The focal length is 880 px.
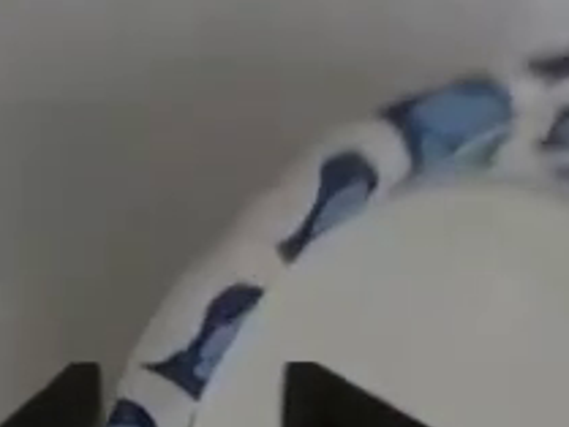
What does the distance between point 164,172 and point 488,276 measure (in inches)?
3.41

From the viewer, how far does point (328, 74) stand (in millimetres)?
200

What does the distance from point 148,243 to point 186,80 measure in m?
0.035

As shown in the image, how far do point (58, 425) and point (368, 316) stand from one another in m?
0.137

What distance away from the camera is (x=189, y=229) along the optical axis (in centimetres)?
19.1

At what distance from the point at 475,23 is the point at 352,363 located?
0.275 feet

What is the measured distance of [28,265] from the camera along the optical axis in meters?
0.174

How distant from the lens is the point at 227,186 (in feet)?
0.634

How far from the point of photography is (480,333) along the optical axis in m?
0.229

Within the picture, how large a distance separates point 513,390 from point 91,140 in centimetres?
12.9

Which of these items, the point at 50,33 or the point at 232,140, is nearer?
the point at 50,33

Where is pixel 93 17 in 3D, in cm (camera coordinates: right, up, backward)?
(-3.8, 3.9, -17.1)

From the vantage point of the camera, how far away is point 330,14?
7.78 inches

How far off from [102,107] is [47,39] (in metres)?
0.017

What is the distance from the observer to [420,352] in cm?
22.3

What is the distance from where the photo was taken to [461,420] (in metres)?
0.234

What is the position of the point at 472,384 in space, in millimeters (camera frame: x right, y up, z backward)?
(46, -43, -232)

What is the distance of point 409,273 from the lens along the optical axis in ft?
0.708

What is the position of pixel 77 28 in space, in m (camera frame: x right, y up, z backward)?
(-0.041, 0.036, -0.170)
